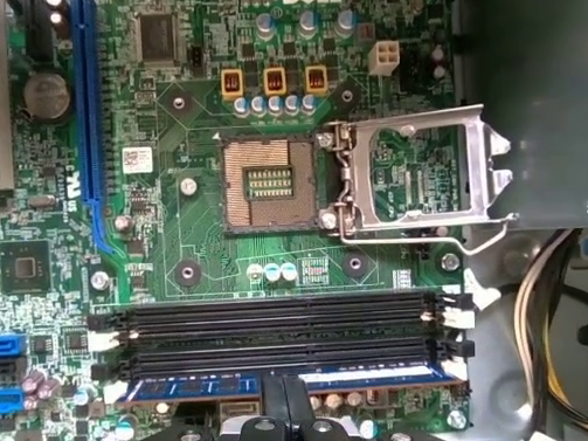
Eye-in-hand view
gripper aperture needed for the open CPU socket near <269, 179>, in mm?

Somewhere near 40 millimeters.

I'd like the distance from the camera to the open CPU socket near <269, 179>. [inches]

Looks like 8.1 inches.

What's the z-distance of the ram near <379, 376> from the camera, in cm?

Depth: 18.8 centimeters.

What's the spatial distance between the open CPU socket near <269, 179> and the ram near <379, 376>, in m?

They're about 0.095 meters apart.

